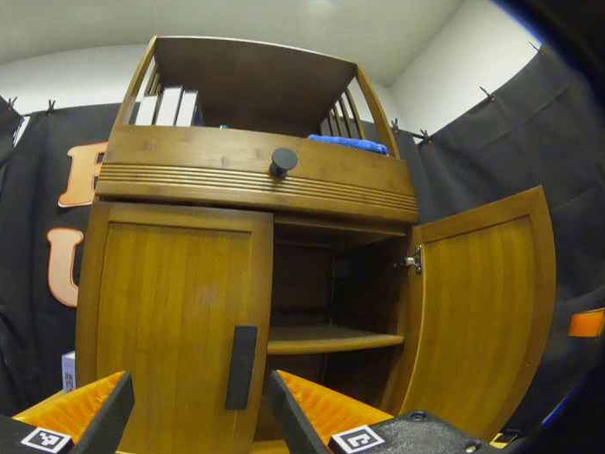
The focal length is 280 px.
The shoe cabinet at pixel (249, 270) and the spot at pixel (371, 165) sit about 30.7 centimeters from each other.
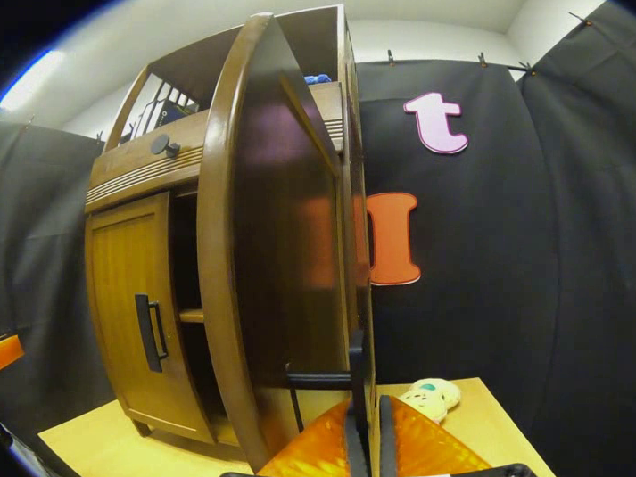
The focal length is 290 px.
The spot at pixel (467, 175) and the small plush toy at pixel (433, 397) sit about 79.0 centimeters from each other.
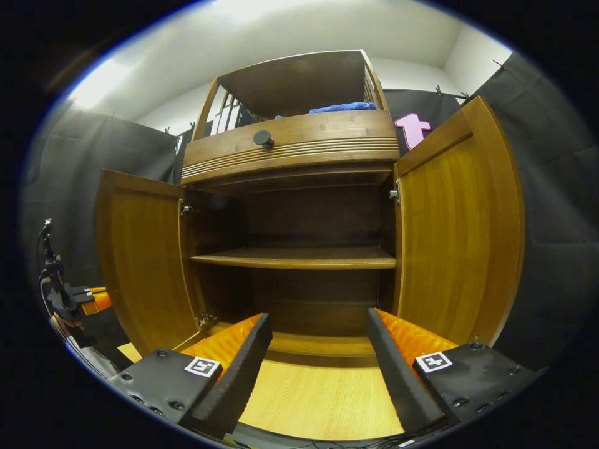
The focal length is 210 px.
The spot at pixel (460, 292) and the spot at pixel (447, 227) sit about 8.3 centimeters from each other.
